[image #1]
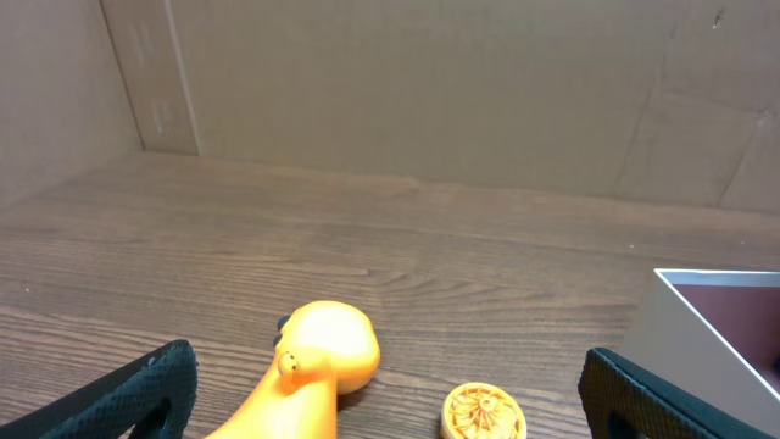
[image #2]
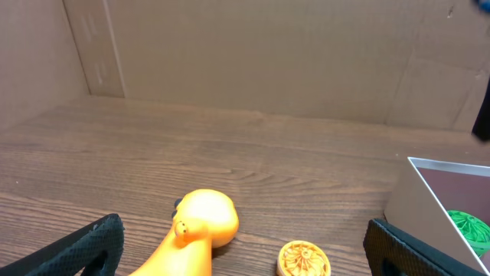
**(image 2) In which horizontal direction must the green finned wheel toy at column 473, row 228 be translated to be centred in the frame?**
Left.

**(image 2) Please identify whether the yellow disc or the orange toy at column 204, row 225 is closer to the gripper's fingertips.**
The orange toy.

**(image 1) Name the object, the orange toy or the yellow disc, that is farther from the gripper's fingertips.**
The yellow disc.

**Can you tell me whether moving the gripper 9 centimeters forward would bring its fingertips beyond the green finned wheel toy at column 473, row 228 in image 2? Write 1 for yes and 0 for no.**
0

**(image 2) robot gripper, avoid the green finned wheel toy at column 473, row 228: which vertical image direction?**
Up.

